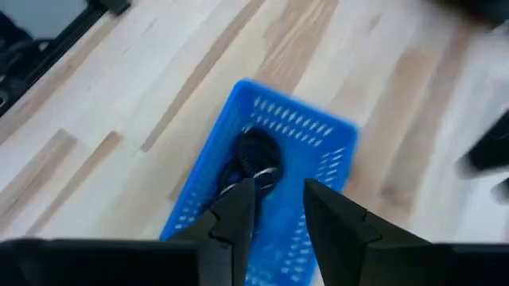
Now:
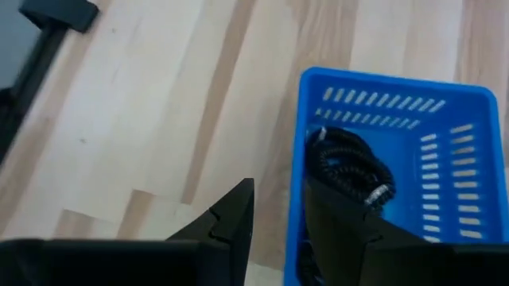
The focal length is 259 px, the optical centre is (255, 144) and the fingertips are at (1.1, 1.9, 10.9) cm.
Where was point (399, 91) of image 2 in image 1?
[303, 112]
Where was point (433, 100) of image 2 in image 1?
[326, 125]
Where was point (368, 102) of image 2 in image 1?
[285, 116]
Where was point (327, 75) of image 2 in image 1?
[255, 86]
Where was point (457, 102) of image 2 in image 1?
[338, 130]
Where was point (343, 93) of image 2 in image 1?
[266, 104]
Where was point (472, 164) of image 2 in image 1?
[335, 174]
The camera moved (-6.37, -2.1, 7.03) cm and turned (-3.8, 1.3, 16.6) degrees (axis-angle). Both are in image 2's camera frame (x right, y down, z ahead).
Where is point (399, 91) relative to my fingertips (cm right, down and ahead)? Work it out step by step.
Match in image 1: (303, 112)
Lens distortion: small
With the camera's turn undone = (303, 112) rotated by (3.8, -1.3, -16.6) degrees = (284, 83)
Shift in x = 284 - 399 = -115 px
Pixels from centre = 284 - 255 = 29 px
Depth = (focal length × move right - pixels from centre × move ahead) / shift = (259 × (-6.37) - 29 × 7.03) / (-115) = (-1649.83 - 203.87) / (-115) = -1853.7 / (-115) = 16.1 cm
Right of the camera = (x - centre x) × depth / focal length = (399 - 255) × 16.1 / 259 = 9.0 cm
Down from the camera = (y - centre y) × depth / focal length = (91 - 144) × 16.1 / 259 = -3.3 cm
Offset = (right, down, depth) - fingertips = (9.0, -3.3, 16.1) - (1.1, 1.9, 10.9) = (7.9, -5.2, 5.2) cm
Between the fingers? no
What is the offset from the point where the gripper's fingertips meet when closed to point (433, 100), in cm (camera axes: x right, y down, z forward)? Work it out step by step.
Match in image 1: (326, 125)
Lens distortion: small
With the camera's turn undone = (326, 125) rotated by (3.8, -1.3, -16.6) degrees = (310, 89)
Shift in x = 310 - 433 = -123 px
Pixels from centre = 310 - 255 = 55 px
Depth = (focal length × move right - pixels from centre × move ahead) / shift = (259 × (-6.37) - 55 × 7.03) / (-123) = (-1649.83 - 386.65) / (-123) = -2036.48 / (-123) = 16.6 cm
Right of the camera ≈ 11.6 cm
Down from the camera ≈ -2.9 cm
Offset = (right, down, depth) - fingertips = (11.6, -2.9, 16.6) - (1.1, 1.9, 10.9) = (10.5, -4.8, 5.7) cm
Between the fingers? no
